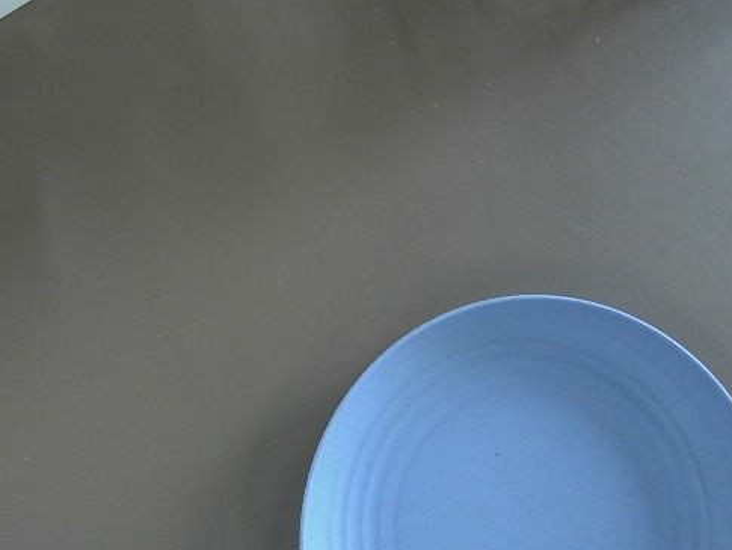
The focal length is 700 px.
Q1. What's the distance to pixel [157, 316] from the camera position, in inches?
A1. 13.9 in

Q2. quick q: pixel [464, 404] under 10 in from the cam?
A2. no

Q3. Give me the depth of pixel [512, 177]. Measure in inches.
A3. 14.9 in

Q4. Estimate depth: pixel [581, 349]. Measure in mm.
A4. 350 mm

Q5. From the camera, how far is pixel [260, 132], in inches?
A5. 14.6 in

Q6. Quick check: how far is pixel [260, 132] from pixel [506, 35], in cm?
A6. 14.7 cm

